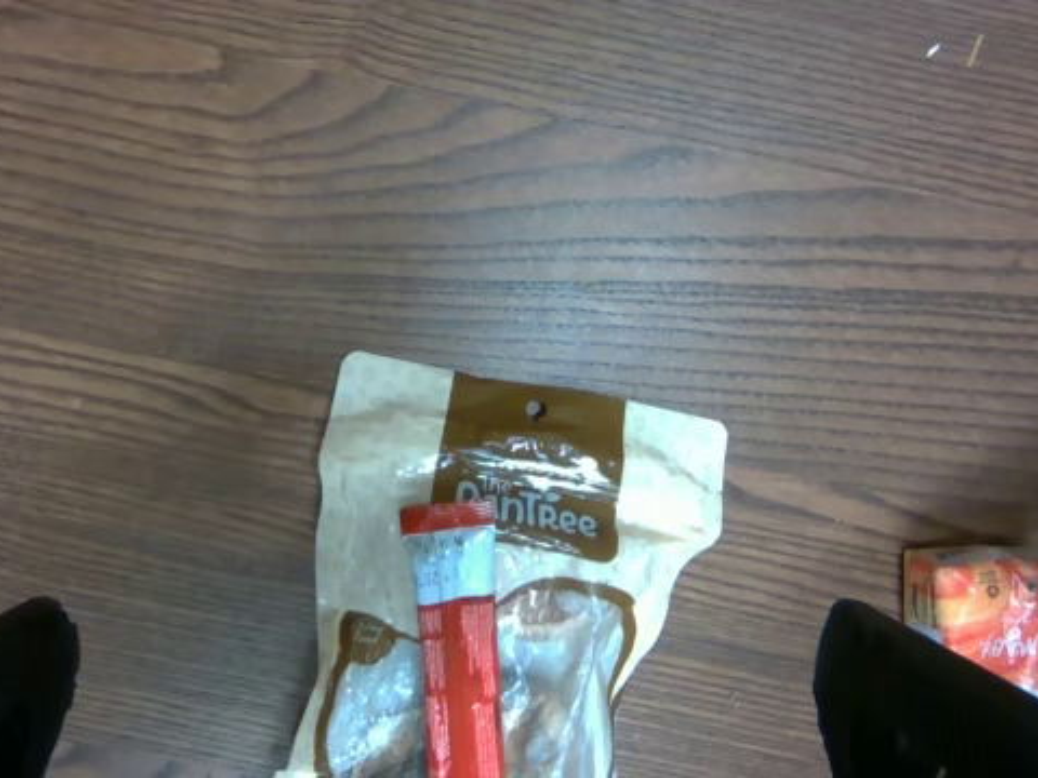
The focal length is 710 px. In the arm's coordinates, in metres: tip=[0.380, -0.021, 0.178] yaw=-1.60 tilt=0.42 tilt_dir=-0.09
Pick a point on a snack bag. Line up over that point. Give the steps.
Snack bag: pixel (591, 465)
Where the gripper would land: (423, 467)
Gap right in the image ≈ 0.063 m
Gap up in the image ≈ 0.000 m
Image right, in the arm's axes = (cos(yaw), sin(yaw)) = (cos(-1.60), sin(-1.60)) = (-0.029, -1.000)
Image up, in the arm's axes = (-sin(yaw), cos(yaw)) = (1.000, -0.029)
Move = gap right × image right + gap up × image up = 0.063 × (-0.029, -1.000) + 0.000 × (1.000, -0.029) = (-0.002, -0.063) m
Goal = tip + move = (0.380, -0.021) + (-0.002, -0.063) = (0.378, -0.084) m
Length of the move = √((-0.002)² + (-0.063)²) = 0.063 m
Lined up to begin with (within 0.02 m)? 0.063 ≥ 0.02, so no
